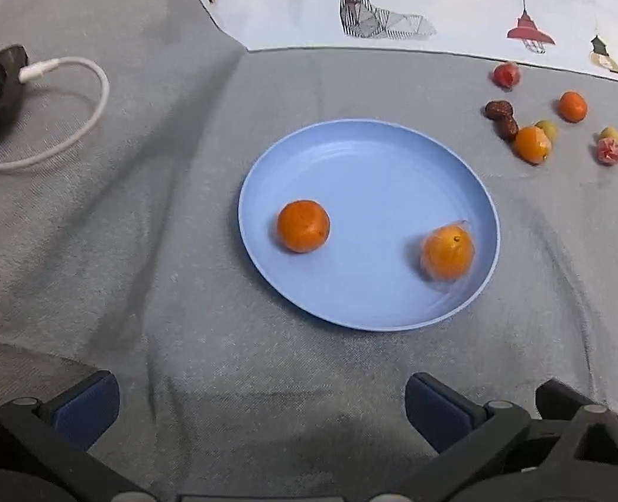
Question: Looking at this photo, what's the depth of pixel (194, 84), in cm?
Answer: Depth: 33.2 cm.

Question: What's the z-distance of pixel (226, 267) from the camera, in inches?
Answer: 12.3 in, roughly.

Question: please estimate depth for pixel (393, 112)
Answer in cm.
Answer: I'd say 43.0 cm.

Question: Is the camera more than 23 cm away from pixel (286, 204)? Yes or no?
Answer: Yes

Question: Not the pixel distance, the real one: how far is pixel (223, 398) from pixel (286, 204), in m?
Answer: roughly 0.143 m

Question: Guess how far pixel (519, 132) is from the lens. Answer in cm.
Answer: 39.9 cm, roughly.

